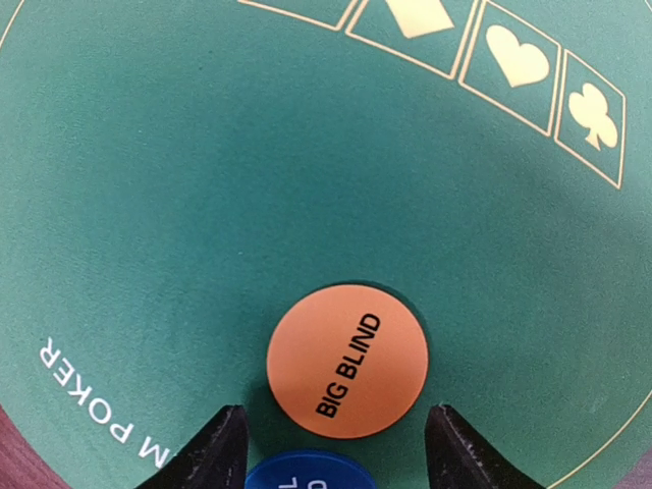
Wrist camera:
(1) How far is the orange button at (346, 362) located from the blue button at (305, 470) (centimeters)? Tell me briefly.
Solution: Straight line: 3.8 cm.
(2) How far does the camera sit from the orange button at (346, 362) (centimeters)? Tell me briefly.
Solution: I'd estimate 9.9 cm.
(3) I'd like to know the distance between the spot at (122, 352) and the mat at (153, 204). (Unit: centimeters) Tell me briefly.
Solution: 5.1 cm
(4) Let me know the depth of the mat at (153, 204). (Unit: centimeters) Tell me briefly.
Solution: The mat at (153, 204) sits about 10.1 cm away.
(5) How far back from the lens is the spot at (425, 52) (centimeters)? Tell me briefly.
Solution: 11.2 cm, roughly.
